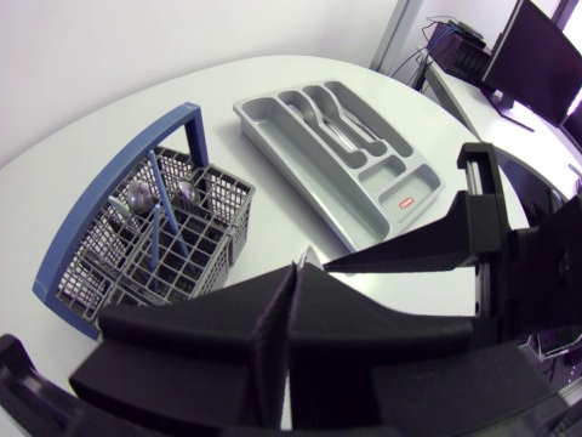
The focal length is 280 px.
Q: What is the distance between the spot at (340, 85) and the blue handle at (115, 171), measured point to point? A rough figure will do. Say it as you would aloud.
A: fifty-six centimetres
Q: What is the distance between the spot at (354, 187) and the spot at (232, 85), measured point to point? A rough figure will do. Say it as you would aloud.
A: thirty-nine centimetres
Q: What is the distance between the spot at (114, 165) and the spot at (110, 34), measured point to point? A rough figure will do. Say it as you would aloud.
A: forty-eight centimetres
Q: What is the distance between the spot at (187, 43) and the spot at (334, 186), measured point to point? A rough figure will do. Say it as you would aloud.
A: fifty centimetres
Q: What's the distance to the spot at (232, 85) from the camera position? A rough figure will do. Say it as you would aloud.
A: fifty-nine centimetres
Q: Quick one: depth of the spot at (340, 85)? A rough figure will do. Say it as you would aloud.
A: fifty-eight centimetres
